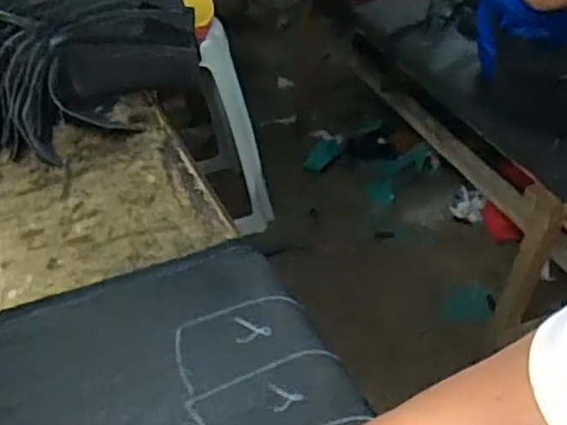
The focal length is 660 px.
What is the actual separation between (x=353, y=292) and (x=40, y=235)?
3.333 feet

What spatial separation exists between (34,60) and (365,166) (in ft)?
4.413

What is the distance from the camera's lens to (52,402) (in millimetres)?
529

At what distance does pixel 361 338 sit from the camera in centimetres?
147.5

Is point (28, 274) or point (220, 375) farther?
point (28, 274)

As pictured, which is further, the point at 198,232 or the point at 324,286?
the point at 324,286

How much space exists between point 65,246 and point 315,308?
94.7cm

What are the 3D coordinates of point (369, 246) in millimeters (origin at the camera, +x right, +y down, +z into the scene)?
(228, 91, 1742)

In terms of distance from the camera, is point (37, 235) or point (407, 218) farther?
point (407, 218)

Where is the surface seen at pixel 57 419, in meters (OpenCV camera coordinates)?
(-0.174, 0.160, 0.514)

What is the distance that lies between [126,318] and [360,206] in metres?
1.368

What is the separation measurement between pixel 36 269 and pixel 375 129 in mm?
1601

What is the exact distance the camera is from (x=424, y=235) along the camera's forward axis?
1.751 metres

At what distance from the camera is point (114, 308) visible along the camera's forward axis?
1.961ft

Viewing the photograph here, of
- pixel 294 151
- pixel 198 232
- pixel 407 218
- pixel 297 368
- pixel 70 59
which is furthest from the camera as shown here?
pixel 294 151

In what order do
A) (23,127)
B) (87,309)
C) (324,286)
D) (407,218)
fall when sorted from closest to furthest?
(87,309) → (23,127) → (324,286) → (407,218)

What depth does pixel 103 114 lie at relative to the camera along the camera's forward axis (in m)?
0.896

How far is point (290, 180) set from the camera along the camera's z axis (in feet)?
6.540

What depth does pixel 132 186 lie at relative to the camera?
75.4 centimetres

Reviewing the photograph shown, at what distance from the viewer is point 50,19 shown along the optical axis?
0.884m

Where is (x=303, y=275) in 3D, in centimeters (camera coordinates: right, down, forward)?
(5.2, 15.9, 166.3)

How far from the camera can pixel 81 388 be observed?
1.759 feet

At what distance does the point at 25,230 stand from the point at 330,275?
40.99 inches
